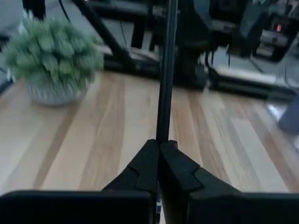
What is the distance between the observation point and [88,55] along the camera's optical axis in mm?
329

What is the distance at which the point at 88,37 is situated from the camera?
1.115ft

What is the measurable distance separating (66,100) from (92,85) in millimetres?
108

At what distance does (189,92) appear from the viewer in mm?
518

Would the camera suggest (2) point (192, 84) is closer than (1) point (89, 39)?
No

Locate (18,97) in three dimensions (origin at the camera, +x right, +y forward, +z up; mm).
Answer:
(-241, 373, 27)

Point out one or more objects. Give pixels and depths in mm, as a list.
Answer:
- thin brush (168, 66): 112 mm

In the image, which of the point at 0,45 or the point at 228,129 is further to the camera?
the point at 0,45

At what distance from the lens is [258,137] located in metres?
0.431

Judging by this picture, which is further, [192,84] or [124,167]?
[192,84]

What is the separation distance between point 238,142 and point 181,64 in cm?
22.0

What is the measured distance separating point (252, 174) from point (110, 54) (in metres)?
0.411

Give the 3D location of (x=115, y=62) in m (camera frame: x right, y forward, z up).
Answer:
(-0.086, 0.521, 0.122)

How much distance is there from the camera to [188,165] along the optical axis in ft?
0.248

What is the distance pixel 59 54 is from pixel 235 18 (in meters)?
0.247

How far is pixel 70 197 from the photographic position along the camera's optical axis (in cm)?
3.3

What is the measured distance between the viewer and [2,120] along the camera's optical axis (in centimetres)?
32.1

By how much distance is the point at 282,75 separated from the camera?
1.610 ft
